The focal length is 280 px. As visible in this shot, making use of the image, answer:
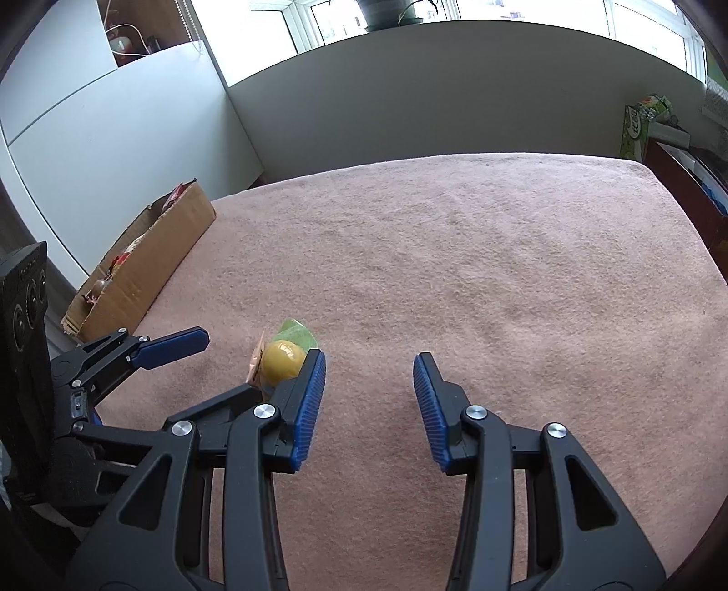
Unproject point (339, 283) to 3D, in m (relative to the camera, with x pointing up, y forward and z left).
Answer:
(0.002, 0.192, 0.018)

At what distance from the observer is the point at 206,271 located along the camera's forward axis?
0.259 m

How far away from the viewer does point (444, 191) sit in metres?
0.230

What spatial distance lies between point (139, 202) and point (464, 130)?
76.8 cm

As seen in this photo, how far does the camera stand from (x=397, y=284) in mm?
178

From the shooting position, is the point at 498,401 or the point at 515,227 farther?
the point at 515,227

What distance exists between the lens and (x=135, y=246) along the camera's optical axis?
223 mm

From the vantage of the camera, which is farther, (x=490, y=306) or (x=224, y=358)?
(x=224, y=358)

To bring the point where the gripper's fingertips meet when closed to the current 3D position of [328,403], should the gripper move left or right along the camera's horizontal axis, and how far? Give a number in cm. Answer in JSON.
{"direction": "left", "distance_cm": 2.0}

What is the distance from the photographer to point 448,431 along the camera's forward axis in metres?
0.070

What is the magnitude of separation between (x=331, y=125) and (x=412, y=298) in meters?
0.669

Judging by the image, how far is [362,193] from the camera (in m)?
0.265

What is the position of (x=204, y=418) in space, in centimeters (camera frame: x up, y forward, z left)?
(-5.8, 10.0, 7.1)

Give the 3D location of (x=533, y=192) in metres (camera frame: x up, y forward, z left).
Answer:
(0.081, 0.201, -0.145)

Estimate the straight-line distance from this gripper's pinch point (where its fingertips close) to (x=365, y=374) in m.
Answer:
0.015

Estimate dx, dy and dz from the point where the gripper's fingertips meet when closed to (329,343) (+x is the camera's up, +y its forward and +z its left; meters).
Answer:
(0.004, 0.032, 0.022)

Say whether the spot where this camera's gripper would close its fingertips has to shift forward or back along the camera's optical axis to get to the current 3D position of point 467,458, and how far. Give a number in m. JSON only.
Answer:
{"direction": "back", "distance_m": 0.067}

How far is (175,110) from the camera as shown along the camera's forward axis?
1.509 ft

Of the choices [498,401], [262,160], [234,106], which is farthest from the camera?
[262,160]

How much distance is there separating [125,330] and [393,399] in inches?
7.31

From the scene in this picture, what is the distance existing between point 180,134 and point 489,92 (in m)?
0.745

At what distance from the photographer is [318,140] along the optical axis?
27.53 inches

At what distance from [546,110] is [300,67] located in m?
0.622

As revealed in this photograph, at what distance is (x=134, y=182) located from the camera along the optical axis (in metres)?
0.404

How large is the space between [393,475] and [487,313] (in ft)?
0.321

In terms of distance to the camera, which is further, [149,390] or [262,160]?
[262,160]

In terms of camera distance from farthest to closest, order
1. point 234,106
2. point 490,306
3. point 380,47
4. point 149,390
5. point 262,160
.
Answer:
point 262,160, point 234,106, point 380,47, point 149,390, point 490,306
